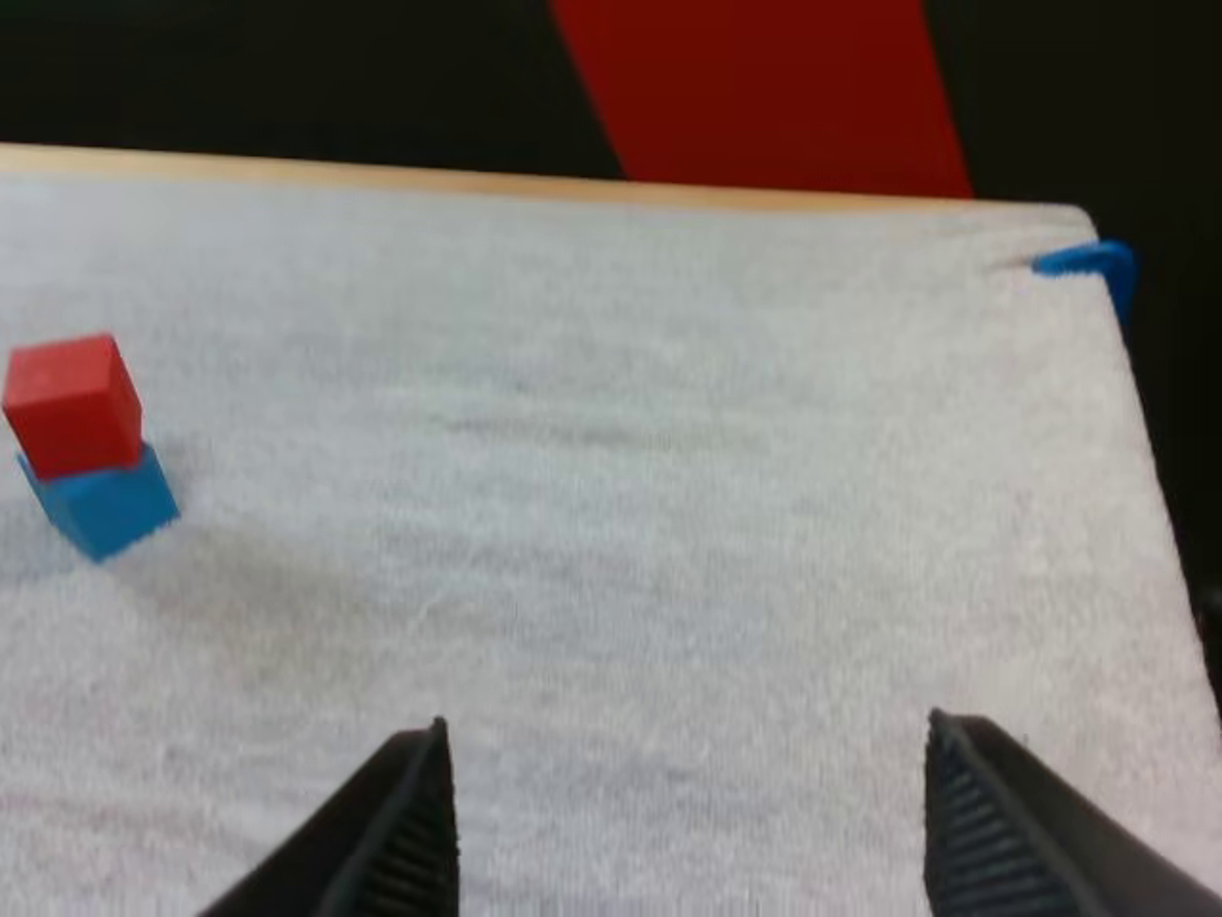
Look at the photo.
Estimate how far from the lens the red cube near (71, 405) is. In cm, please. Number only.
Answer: 44.2
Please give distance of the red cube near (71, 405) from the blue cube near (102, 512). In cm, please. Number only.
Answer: 4.9
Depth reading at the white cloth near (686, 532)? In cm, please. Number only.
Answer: 48.4
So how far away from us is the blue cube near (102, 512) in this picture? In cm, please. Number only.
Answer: 46.9
